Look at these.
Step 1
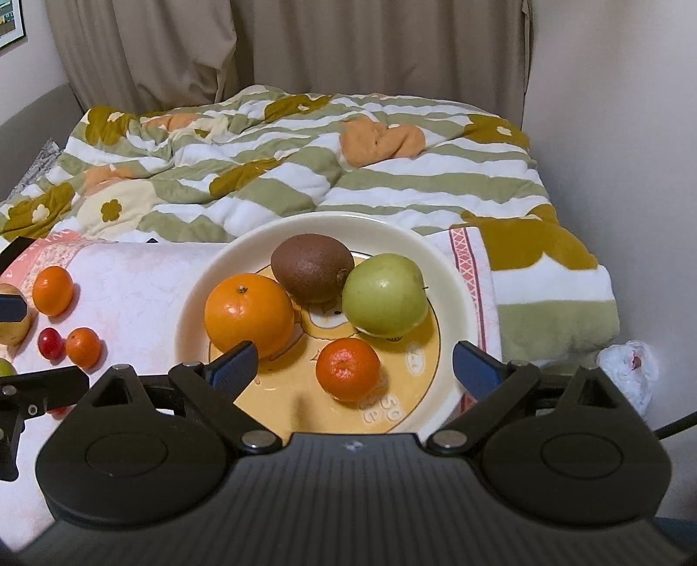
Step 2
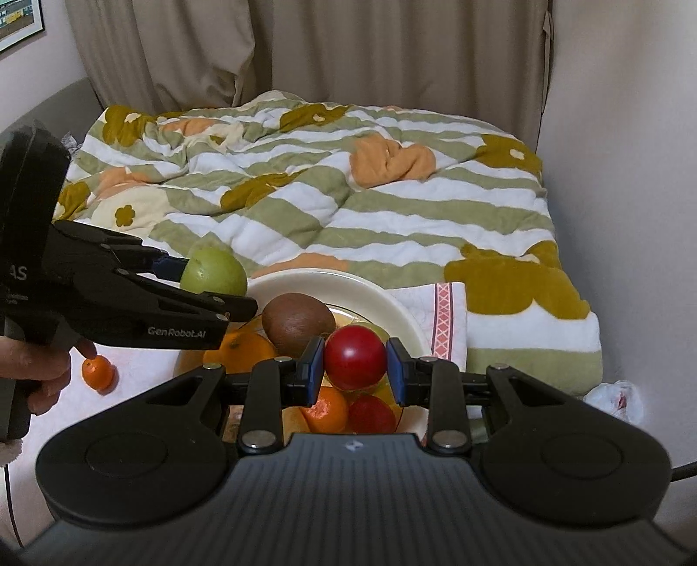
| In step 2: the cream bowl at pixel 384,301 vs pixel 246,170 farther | pixel 246,170 |
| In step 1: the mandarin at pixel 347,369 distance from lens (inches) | 6.7 |
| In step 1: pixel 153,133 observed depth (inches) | 34.2 |
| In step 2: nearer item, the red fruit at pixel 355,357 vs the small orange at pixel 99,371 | red fruit |
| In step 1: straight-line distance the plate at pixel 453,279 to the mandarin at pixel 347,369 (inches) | 3.7 |
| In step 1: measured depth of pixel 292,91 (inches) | 47.9 |
